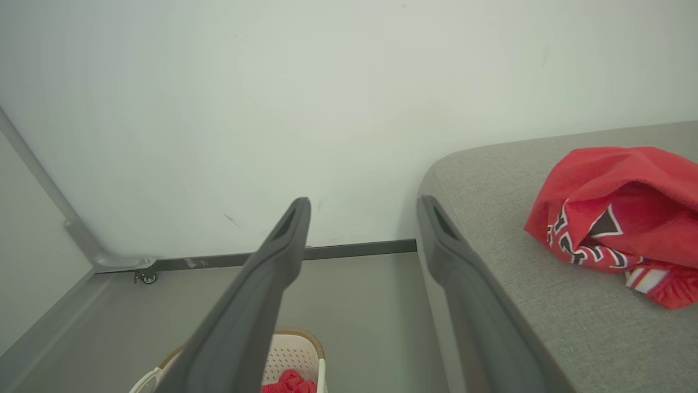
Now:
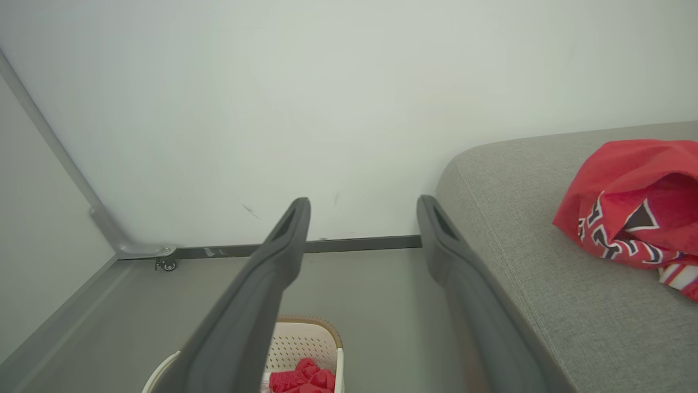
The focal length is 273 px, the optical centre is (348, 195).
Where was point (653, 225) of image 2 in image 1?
[617, 231]
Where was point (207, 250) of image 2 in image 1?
[188, 261]
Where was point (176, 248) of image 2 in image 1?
[156, 259]
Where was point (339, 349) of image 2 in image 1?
[321, 360]
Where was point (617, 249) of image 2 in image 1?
[582, 255]
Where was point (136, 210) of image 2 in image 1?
[114, 222]
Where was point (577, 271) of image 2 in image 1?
[548, 276]
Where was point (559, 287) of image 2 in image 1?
[530, 293]
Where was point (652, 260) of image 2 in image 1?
[618, 265]
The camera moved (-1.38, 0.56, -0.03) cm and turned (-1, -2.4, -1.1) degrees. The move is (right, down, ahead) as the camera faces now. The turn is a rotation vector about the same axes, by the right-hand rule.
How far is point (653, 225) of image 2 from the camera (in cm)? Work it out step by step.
Match in image 1: (617, 231)
Lens distortion: too large to triangulate
Depth by eye ≈ 18.1 cm
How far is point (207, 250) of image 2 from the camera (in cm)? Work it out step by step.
Match in image 1: (188, 261)
Lens distortion: small
Without the rotation = (188, 261) rotated by (1, 2.4, 1.1) degrees = (202, 252)
Disparity in x = 202 - 207 = -5 px, too small to triangulate
Depth by eye ≈ 85.7 cm
